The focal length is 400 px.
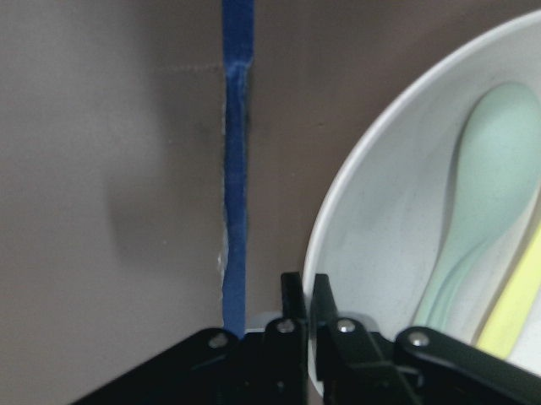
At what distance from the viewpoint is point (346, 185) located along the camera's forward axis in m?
0.155

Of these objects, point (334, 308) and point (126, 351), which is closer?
point (334, 308)

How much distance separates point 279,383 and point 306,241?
0.285 feet

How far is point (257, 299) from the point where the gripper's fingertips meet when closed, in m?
0.024

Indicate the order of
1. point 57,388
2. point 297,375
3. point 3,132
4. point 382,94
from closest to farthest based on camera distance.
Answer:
point 297,375, point 3,132, point 382,94, point 57,388

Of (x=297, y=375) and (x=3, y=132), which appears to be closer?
(x=297, y=375)

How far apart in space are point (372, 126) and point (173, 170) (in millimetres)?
75

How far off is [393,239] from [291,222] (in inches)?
1.90

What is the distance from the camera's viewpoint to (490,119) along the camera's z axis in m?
0.156

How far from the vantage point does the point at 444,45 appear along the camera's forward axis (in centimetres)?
14.2

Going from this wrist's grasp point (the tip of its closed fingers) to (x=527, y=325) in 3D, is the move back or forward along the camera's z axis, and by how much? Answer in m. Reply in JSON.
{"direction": "forward", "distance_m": 0.051}

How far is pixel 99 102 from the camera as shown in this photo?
0.124m

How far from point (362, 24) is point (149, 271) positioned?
0.390ft

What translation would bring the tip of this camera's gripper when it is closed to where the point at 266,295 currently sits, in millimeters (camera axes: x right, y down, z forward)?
(-16, 2, 13)

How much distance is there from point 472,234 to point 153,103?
5.76 inches

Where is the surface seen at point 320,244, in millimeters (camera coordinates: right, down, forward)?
(18, 18, 161)

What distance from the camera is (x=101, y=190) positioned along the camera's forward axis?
13.6 centimetres

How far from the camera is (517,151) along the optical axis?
0.165 metres

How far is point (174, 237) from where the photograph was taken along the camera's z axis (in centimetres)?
15.0

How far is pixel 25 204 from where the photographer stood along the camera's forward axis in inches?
5.20

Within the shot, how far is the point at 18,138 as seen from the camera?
0.123 metres

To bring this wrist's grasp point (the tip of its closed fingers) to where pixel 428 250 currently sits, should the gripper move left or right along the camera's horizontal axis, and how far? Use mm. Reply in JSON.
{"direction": "right", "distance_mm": 57}

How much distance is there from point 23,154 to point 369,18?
0.398 feet

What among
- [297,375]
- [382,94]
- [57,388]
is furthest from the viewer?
[57,388]

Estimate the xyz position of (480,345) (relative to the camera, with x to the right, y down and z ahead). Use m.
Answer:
(0.108, 0.077, 0.210)

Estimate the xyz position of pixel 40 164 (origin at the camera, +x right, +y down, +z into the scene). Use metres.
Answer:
(-0.077, -0.012, 0.128)
